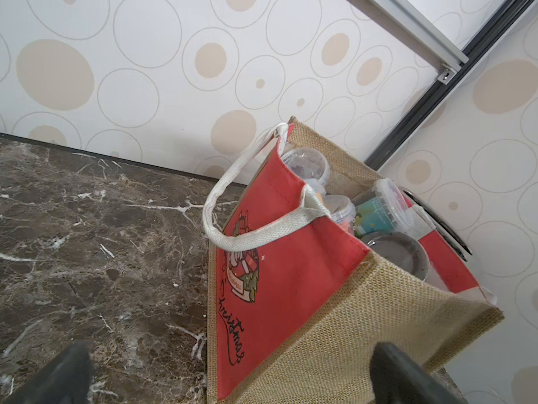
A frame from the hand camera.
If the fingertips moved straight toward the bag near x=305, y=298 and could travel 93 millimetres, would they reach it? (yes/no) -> no
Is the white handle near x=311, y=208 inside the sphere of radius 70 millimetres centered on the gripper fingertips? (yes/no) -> no
